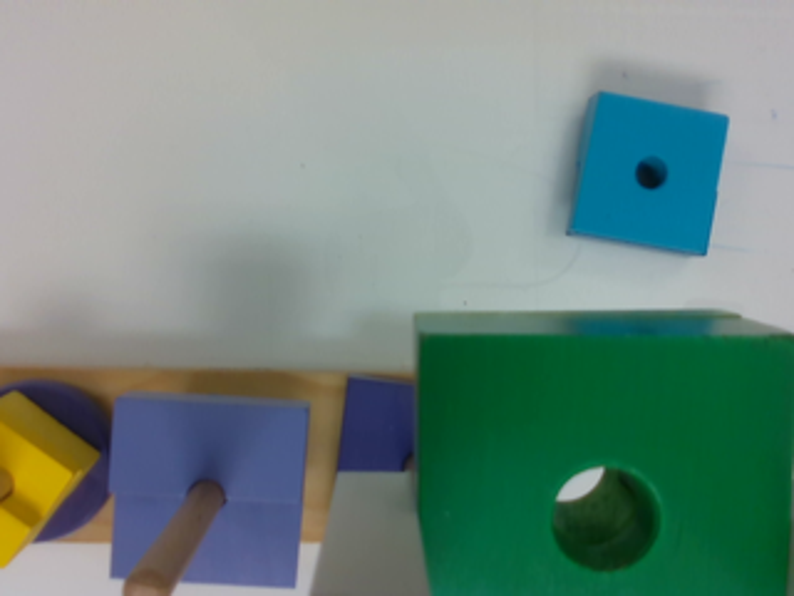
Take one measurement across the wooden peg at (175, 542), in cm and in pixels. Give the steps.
Real size ≈ 1.2 cm
Edges: (162, 533), (192, 555)
Size in pixels = √((192 − 162)² + (555 − 533)²) = 37 px
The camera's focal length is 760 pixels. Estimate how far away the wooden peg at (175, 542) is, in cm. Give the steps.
Distance from the camera = focal length × real size / size in pixels = 760 × 1.2 / 37 = 24.6 cm
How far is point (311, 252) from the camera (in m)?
0.402
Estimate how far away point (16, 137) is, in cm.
39.3
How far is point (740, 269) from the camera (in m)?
0.416
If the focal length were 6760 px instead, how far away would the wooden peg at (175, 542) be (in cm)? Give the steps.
Distance from the camera = focal length × real size / size in pixels = 6760 × 1.2 / 37 = 219.2 cm
